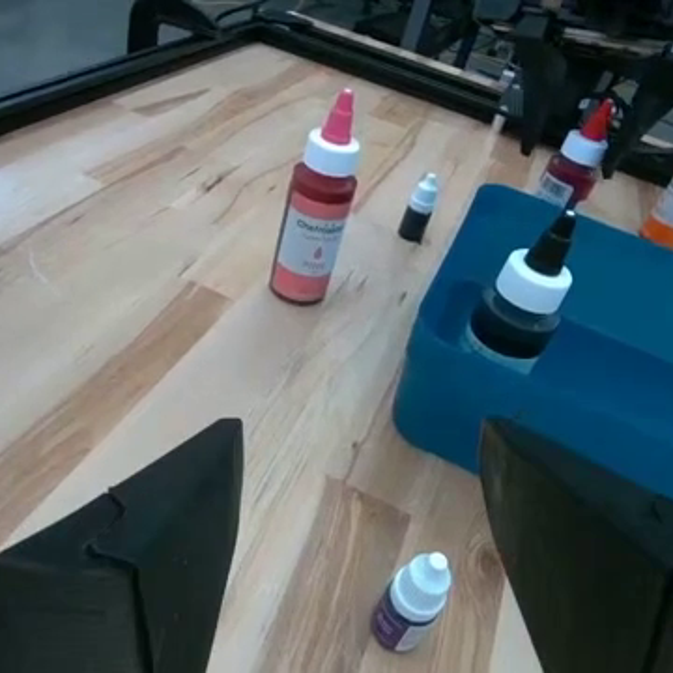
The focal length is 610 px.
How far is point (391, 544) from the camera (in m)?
0.25
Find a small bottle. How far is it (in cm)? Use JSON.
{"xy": [320, 195], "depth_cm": 31.1}
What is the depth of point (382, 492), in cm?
26.8
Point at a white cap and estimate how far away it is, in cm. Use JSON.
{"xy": [421, 586], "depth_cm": 19.5}
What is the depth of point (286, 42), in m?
0.74
